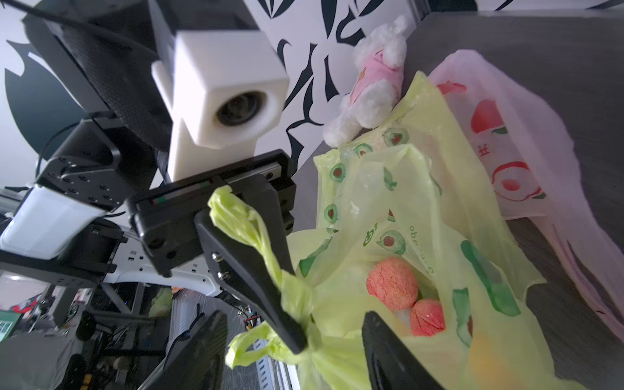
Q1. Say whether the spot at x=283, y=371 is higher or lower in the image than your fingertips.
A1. Lower.

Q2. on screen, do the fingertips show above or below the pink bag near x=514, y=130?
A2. Below.

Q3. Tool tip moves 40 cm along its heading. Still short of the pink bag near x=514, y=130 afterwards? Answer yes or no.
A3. No.

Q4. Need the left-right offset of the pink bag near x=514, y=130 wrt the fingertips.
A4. Right 11 in.

